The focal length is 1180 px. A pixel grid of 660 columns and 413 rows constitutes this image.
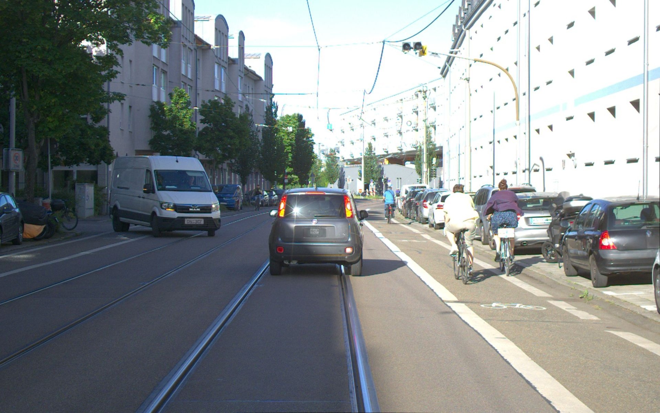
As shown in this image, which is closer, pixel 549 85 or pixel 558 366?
pixel 558 366

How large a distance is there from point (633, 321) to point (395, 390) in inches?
264

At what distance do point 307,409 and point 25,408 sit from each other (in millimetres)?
1937

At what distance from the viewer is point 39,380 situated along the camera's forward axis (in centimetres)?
930

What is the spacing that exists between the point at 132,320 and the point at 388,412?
19.1 feet

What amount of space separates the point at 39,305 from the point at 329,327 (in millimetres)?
4342

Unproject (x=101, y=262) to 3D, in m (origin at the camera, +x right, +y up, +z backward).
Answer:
(-4.58, -1.21, -23.81)

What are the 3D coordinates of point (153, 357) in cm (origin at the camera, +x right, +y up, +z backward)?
(-158, -140, -1068)

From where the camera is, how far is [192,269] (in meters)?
21.5

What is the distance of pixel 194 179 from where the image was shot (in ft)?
125

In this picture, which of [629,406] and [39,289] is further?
[39,289]

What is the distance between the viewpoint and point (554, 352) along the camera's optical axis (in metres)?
11.4

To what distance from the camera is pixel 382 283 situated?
19184 mm

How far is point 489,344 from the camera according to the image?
11.9 meters

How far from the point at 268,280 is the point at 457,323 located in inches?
250

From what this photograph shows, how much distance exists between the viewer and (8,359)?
1054cm

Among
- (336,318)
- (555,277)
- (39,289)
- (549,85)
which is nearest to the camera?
(336,318)

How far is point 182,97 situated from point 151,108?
205cm

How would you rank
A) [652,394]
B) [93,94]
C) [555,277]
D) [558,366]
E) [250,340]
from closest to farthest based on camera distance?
1. [652,394]
2. [558,366]
3. [250,340]
4. [555,277]
5. [93,94]

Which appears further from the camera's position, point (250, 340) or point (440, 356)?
point (250, 340)

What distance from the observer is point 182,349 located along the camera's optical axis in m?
11.1

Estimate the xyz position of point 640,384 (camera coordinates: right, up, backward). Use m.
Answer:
(2.59, -1.49, -9.74)

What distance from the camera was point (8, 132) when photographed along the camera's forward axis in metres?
62.8
